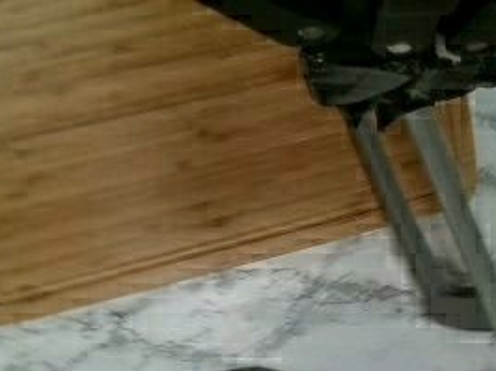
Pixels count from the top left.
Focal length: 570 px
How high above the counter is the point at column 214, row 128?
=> 1.8 centimeters
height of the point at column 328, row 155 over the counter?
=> 1.9 centimeters
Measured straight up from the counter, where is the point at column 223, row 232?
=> 1.7 centimeters
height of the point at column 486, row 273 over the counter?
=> 8.0 centimeters
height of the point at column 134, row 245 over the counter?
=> 1.7 centimeters
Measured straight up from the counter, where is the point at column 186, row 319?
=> 0.0 centimeters
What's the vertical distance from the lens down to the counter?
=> 46.5 centimeters
